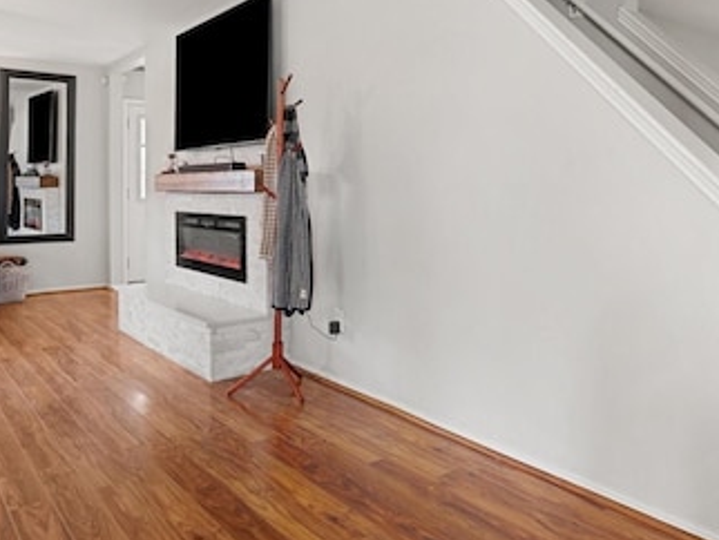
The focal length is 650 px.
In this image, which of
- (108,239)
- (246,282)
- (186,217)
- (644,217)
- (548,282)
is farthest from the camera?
(108,239)

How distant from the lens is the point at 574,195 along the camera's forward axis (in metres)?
2.38

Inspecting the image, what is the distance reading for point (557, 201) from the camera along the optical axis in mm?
2451

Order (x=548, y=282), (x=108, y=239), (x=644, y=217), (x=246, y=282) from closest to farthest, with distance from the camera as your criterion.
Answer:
(x=644, y=217) < (x=548, y=282) < (x=246, y=282) < (x=108, y=239)

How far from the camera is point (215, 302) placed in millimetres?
4868

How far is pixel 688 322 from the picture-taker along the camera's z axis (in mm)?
2080

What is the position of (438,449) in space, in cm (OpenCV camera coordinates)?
(37, 76, 294)

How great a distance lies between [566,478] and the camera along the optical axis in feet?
8.34

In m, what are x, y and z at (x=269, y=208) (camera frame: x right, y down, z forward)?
(-0.49, -0.37, 3.74)

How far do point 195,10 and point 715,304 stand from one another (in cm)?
439

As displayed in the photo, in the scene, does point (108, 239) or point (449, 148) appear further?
point (108, 239)

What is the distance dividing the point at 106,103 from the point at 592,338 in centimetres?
697

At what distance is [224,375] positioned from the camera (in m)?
4.05

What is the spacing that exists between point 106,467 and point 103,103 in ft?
19.3

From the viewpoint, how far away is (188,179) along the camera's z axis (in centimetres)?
494

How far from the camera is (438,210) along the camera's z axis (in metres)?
3.02

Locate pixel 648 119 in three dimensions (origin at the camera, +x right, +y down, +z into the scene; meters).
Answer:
(1.01, -0.52, 2.09)

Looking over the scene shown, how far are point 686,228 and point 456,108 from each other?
120 centimetres

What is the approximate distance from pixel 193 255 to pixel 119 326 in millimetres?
872

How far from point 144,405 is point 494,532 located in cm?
213

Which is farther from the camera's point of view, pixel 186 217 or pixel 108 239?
pixel 108 239

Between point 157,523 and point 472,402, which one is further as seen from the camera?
point 472,402

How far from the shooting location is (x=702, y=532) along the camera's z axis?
82.9 inches
